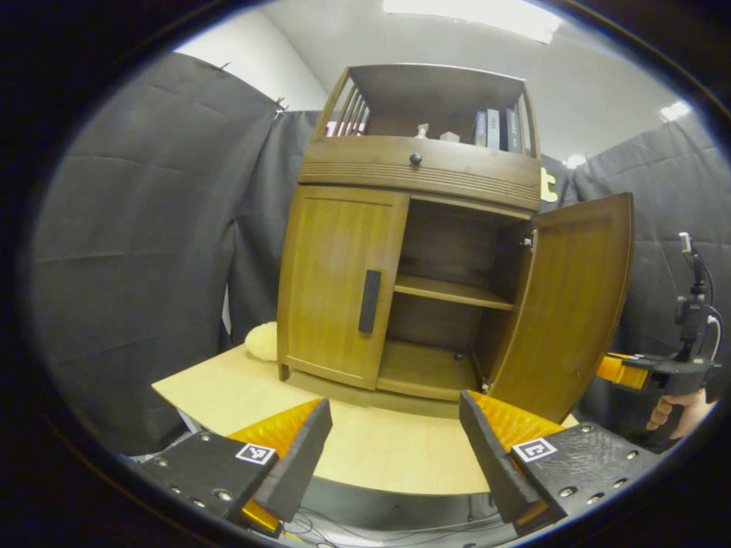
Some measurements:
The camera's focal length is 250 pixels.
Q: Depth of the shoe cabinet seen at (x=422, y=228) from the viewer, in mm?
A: It's about 875 millimetres away.
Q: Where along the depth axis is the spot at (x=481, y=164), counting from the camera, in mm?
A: About 451 millimetres.
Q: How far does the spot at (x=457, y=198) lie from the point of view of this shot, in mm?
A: Close to 483 millimetres.
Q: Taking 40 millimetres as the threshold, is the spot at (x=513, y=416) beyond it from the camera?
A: Yes
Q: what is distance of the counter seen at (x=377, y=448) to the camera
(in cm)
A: Depth: 42.4 centimetres.
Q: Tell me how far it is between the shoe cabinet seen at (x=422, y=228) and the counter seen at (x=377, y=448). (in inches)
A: Somewhere around 32.1 inches.
